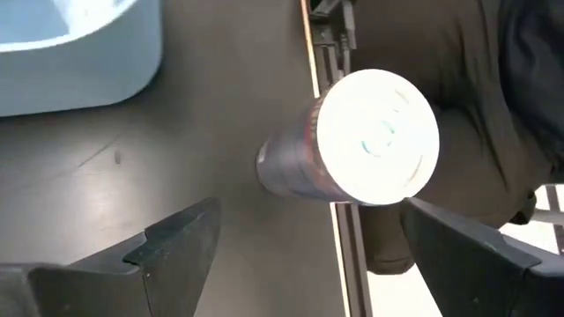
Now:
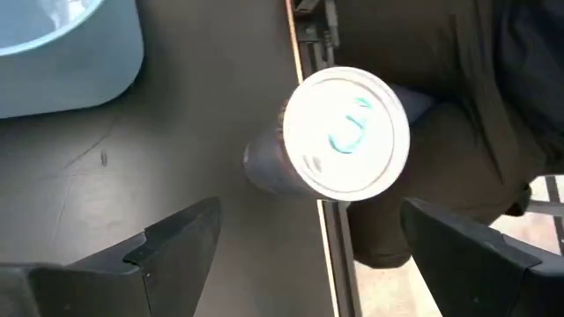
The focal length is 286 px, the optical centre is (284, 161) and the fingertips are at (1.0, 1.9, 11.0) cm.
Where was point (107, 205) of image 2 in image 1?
[116, 205]
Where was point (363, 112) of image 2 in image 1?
[394, 116]
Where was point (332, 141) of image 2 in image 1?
[364, 144]
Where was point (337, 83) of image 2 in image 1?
[370, 86]
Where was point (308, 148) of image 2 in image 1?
[340, 150]
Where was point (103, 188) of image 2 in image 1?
[114, 188]
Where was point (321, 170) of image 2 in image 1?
[350, 171]
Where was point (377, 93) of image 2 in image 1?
[408, 98]
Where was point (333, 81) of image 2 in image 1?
[367, 84]
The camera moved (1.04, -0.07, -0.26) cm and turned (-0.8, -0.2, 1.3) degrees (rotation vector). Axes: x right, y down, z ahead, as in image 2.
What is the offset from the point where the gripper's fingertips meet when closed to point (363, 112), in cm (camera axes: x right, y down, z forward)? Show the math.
Same point in image 1: (394, 116)
Lens distortion: small
With the camera's turn undone = (394, 116) rotated by (0.8, 0.2, -1.3) degrees = (394, 109)
Shift in x = 394 - 363 = 31 px
Pixels from centre = 394 - 284 = 110 px
Depth = (focal length · move right - pixels from centre · move ahead) / shift = (286 · 1.04 - 110 · (-0.26)) / 31 = (297.44 - (-28.6)) / 31 = 326.04 / 31 = 10.5 cm
Right of the camera = (x - centre x) · depth / focal length = (363 - 284) · 10.5 / 286 = 2.9 cm
Down from the camera = (y - centre y) · depth / focal length = (112 - 161) · 10.5 / 286 = -1.8 cm
From the fingertips = (right, down, depth) - fingertips = (2.9, -1.8, 10.5) - (1.0, 1.9, 11.0) = (1.9, -3.7, -0.5) cm
Is that point where the fingertips would close? no
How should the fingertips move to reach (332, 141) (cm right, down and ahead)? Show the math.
Same point in image 1: (364, 144)
Lens distortion: small
With the camera's turn undone = (364, 144) rotated by (0.8, 0.2, -1.3) degrees = (365, 138)
Shift in x = 365 - 332 = 33 px
Pixels from centre = 365 - 284 = 81 px
Depth = (focal length · move right - pixels from centre · move ahead) / shift = (286 · 1.04 - 81 · (-0.26)) / 33 = (297.44 - (-21.06)) / 33 = 318.5 / 33 = 9.7 cm
Right of the camera = (x - centre x) · depth / focal length = (332 - 284) · 9.7 / 286 = 1.6 cm
Down from the camera = (y - centre y) · depth / focal length = (141 - 161) · 9.7 / 286 = -0.7 cm
From the fingertips = (right, down, depth) - fingertips = (1.6, -0.7, 9.7) - (1.0, 1.9, 11.0) = (0.6, -2.6, -1.3) cm
Is that point where the fingertips would close? no
